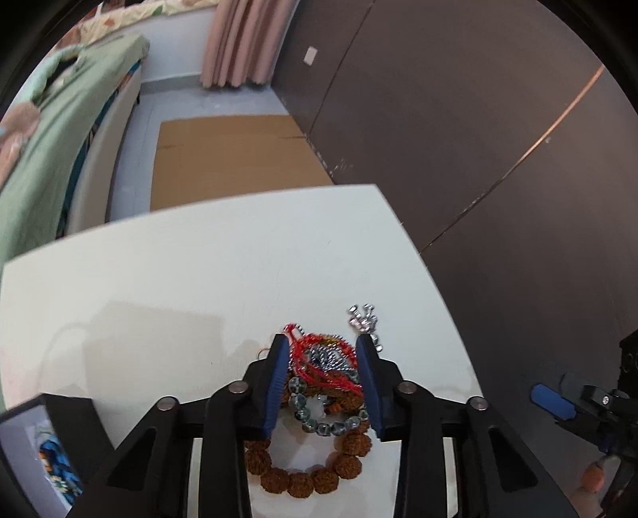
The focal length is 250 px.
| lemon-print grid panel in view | no |
